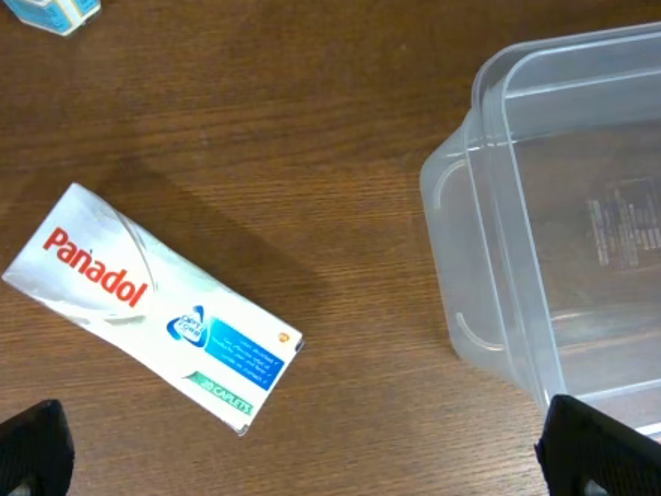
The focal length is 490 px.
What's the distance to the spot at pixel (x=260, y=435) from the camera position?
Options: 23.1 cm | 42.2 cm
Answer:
23.1 cm
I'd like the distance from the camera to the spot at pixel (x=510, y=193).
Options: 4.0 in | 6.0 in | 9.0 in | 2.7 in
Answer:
6.0 in
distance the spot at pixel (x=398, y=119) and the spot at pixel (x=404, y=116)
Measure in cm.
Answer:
0.4 cm
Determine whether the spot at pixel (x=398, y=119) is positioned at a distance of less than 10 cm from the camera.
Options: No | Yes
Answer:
No
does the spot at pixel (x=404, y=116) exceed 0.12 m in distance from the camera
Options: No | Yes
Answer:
Yes
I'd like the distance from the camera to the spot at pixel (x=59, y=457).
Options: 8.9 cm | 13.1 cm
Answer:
8.9 cm
